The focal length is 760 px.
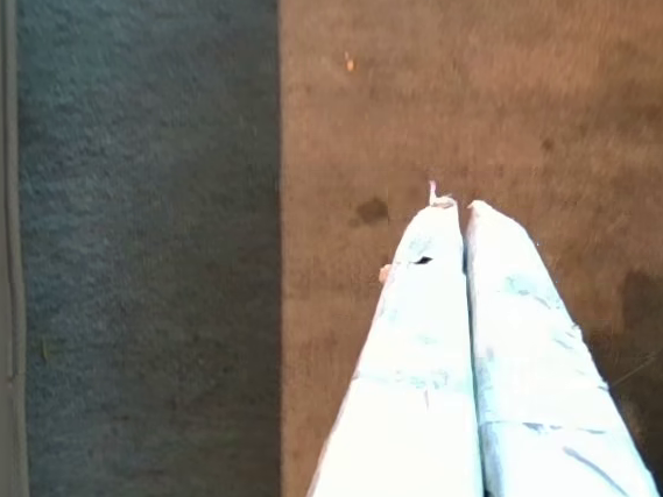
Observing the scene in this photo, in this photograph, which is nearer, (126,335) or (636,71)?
(636,71)

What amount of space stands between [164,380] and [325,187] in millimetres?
200

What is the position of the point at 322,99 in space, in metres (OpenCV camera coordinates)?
(-0.005, -0.112, 0.575)

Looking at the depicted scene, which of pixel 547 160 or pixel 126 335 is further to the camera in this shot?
pixel 126 335

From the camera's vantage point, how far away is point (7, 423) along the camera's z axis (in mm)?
434

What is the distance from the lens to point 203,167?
1.934 feet

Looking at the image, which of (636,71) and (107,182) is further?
(107,182)

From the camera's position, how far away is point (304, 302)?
1.942 feet

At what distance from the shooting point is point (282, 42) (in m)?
0.574

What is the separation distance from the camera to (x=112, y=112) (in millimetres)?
592

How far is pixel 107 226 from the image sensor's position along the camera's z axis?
602 mm

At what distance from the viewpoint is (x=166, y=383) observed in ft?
2.002

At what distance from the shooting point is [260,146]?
22.97 inches

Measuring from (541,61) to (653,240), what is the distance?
0.160 meters

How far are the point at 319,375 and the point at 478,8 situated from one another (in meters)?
0.304

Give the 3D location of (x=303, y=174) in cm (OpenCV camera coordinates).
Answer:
(-2.0, -5.6, 58.2)

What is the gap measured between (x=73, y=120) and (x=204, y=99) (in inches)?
4.03

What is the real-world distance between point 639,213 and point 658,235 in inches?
0.91

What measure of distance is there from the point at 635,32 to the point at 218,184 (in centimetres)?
33.2

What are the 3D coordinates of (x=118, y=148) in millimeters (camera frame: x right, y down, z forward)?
(-161, -76, 595)

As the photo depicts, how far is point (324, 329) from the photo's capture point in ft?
1.944
